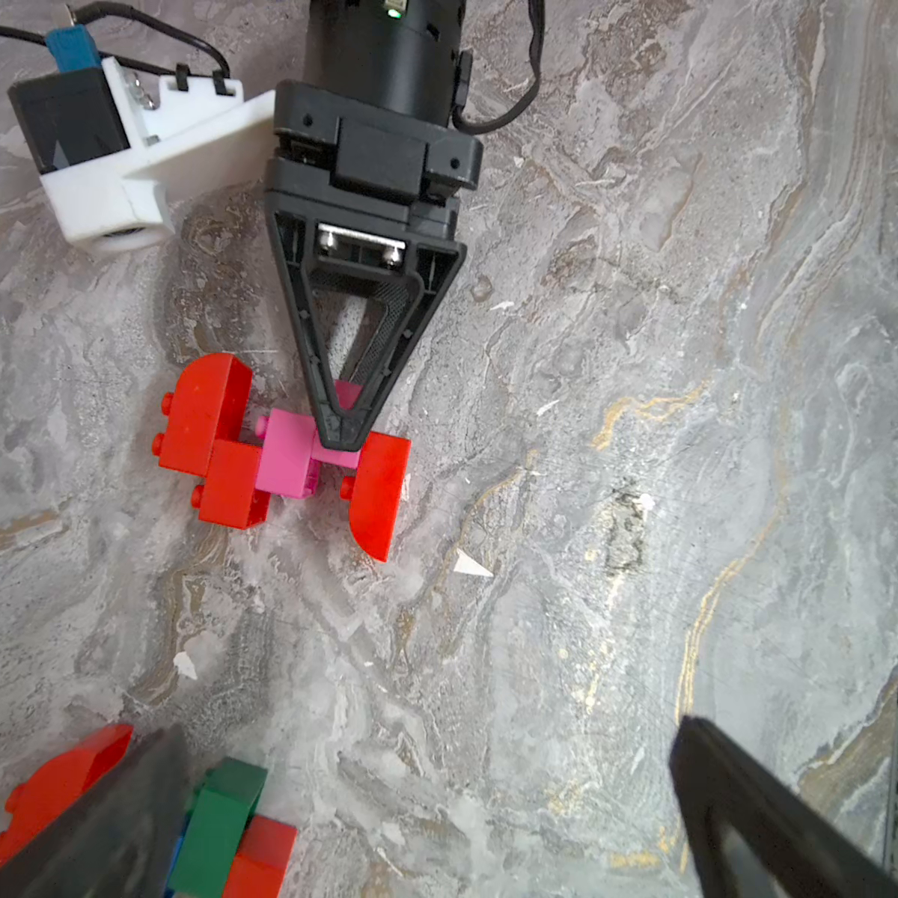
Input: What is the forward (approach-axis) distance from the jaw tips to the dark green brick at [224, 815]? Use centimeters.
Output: Looks like 4.5 cm.
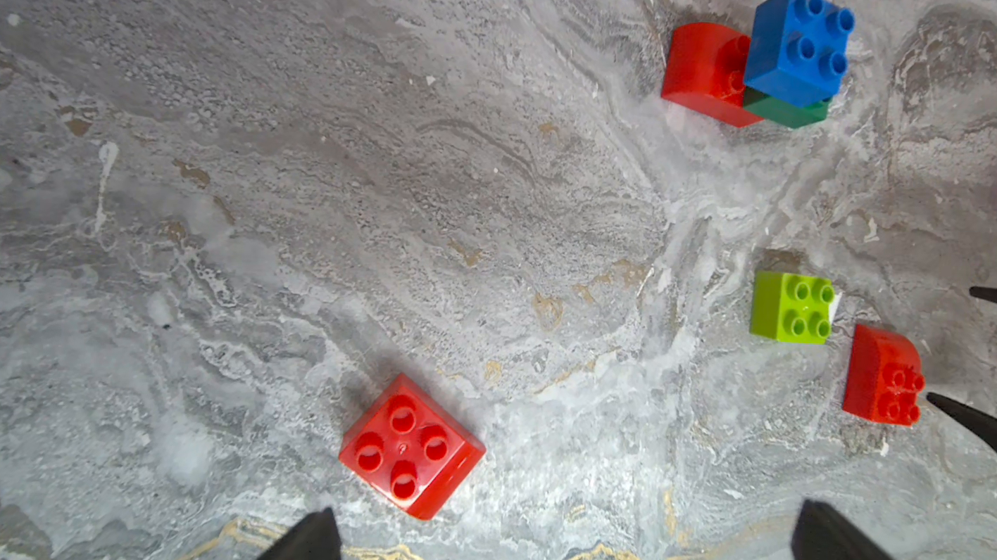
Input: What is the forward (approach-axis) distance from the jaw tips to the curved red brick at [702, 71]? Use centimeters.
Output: Looks like 15.8 cm.
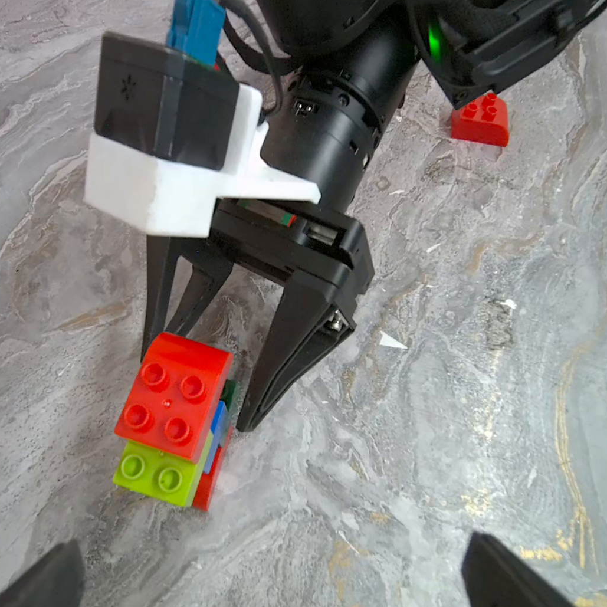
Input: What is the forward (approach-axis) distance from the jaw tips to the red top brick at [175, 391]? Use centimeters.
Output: Looks like 6.6 cm.
